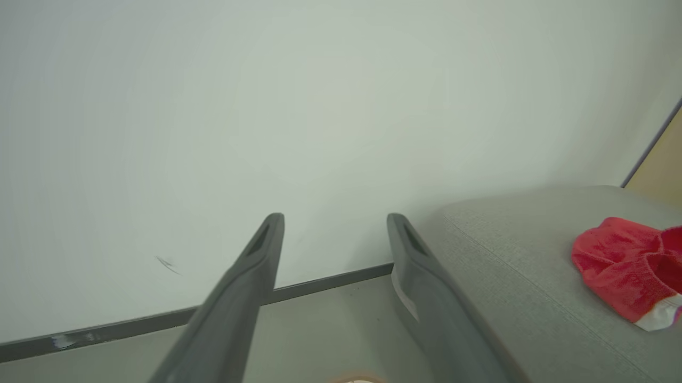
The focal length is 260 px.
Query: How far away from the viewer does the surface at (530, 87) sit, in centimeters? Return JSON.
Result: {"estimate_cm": 62.6}
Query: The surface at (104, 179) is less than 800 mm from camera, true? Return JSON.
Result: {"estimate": true}
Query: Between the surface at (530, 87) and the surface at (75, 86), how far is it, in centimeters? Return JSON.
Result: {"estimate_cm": 86.6}
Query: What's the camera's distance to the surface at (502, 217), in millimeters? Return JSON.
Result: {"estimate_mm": 480}
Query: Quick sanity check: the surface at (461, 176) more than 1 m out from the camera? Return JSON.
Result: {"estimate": false}
